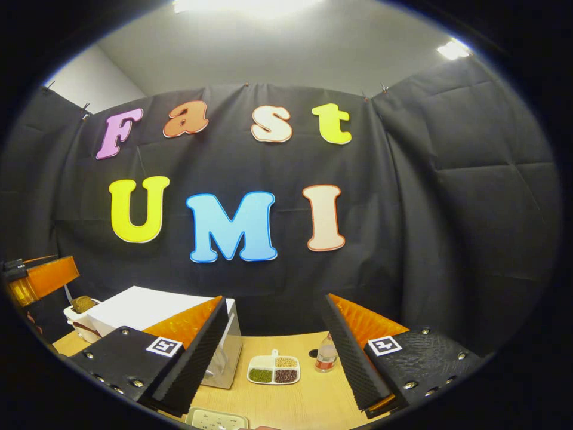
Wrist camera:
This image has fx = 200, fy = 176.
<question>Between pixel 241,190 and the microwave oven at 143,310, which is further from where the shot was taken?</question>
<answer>pixel 241,190</answer>
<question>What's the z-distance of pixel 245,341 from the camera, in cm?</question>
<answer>roughly 51.4 centimetres</answer>
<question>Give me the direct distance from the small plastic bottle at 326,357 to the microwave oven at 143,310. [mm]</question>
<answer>roughly 497 millimetres</answer>
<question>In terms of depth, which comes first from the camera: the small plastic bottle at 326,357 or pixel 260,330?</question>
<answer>the small plastic bottle at 326,357</answer>
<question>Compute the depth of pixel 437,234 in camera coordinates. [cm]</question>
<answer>roughly 42.2 centimetres</answer>
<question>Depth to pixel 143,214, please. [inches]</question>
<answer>roughly 21.7 inches</answer>
